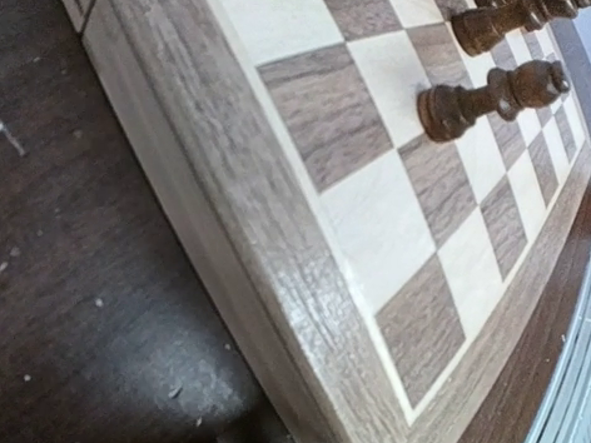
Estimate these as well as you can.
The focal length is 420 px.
From where the picture was taken, the point at (38, 117) is about 0.078 metres away.
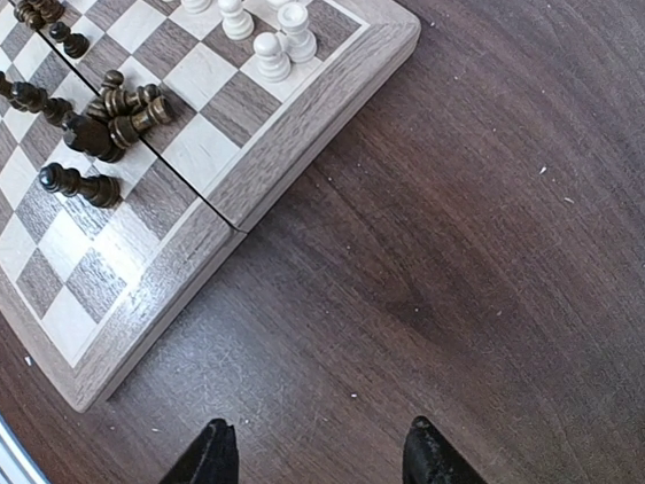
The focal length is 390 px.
From where the picture was taken, the point at (196, 351) is about 0.199 metres away.
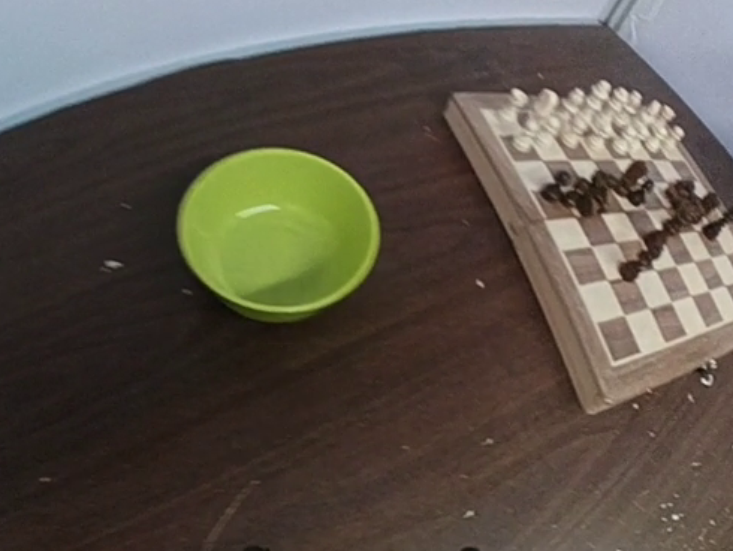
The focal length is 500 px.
From where the picture was taken, the point at (250, 369) is about 0.287 metres away.
